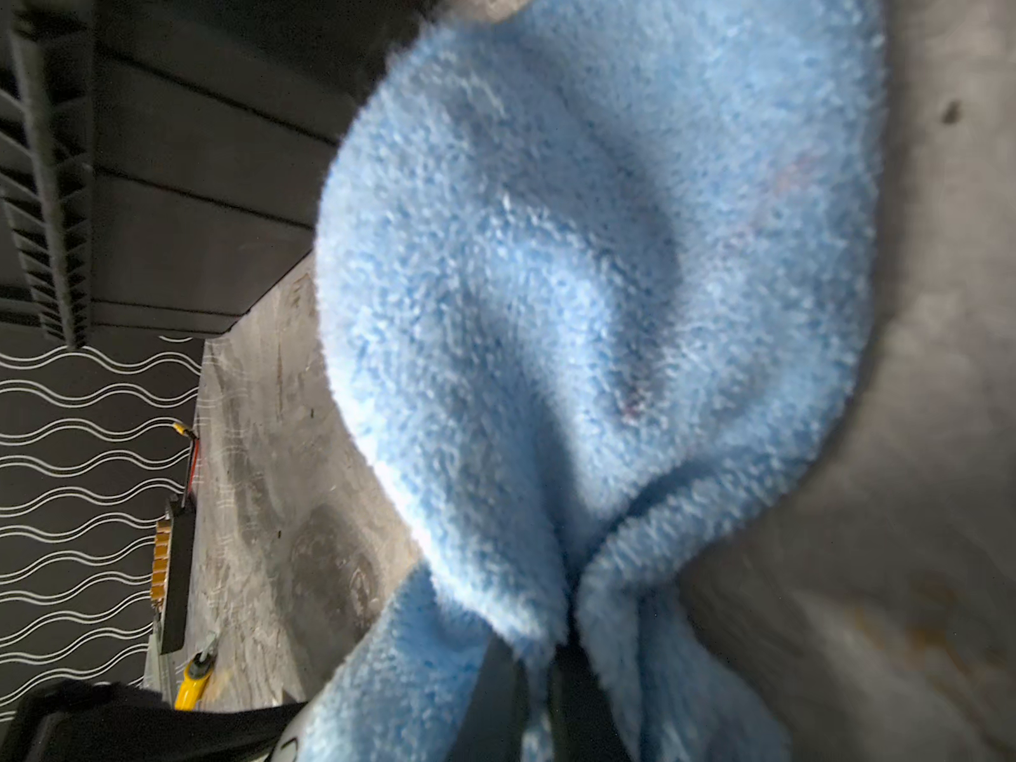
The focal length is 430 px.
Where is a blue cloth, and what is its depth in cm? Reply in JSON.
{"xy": [599, 197], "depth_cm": 7.3}
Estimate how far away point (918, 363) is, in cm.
6.2
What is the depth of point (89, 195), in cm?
17.0
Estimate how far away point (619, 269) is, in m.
0.072
